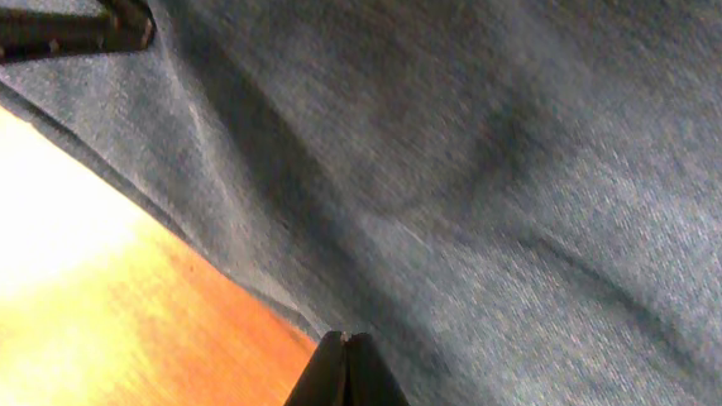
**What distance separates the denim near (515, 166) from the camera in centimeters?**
12.1 cm.

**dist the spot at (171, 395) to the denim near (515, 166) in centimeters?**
16.9 cm.

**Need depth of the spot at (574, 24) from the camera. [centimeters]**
11.0 cm.

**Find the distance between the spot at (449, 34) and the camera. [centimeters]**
12.3 cm.

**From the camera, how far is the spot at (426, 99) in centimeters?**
12.8 cm.

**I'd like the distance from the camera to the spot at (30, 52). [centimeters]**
12.5 cm.

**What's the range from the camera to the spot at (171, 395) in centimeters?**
17.6 cm.

